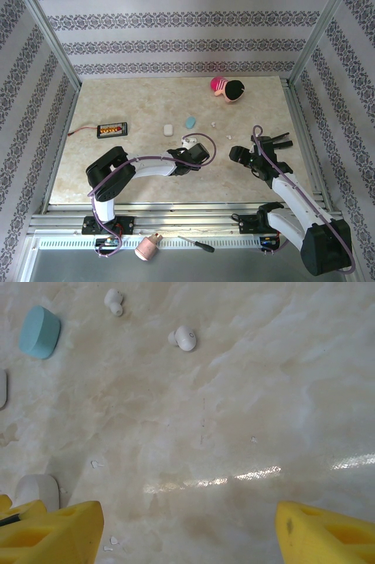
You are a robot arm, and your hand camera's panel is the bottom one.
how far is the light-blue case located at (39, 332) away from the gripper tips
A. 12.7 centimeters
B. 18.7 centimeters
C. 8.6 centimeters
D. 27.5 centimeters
D

